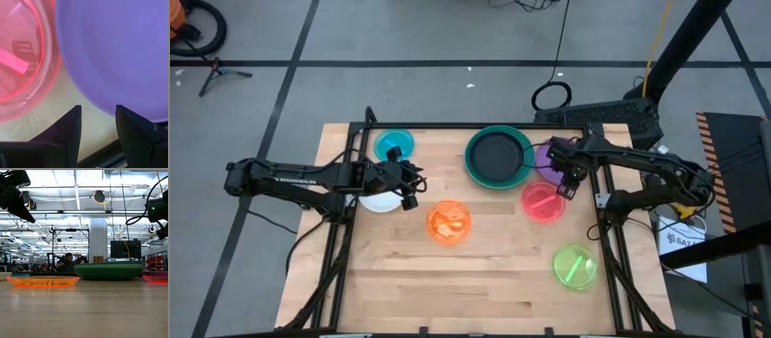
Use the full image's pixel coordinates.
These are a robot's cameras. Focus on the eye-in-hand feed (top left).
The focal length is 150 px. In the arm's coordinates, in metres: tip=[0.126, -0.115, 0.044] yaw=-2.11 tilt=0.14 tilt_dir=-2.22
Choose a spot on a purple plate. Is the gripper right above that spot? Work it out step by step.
Purple plate: at (144, 51)
Where the gripper would land: (88, 88)
Offset right in the picture ≈ 0.059 m
Offset up in the picture ≈ 0.033 m
Picture right, in the arm's axes = (cos(yaw), sin(yaw)) = (cos(-2.11), sin(-2.11)) = (-0.513, -0.858)
Picture up, in the arm's axes = (-sin(yaw), cos(yaw)) = (0.858, -0.513)
Move = offset right · picture right + offset up · picture up = 0.059 · (-0.513, -0.858) + 0.033 · (0.858, -0.513) = (-0.002, -0.068) m
Goal = tip + move = (0.126, -0.115) + (-0.002, -0.068) = (0.124, -0.183) m
Length of the move = √((-0.002)² + (-0.068)²) = 0.068 m
Lined up (within 0.02 m)? 0.068 ≥ 0.02, so no
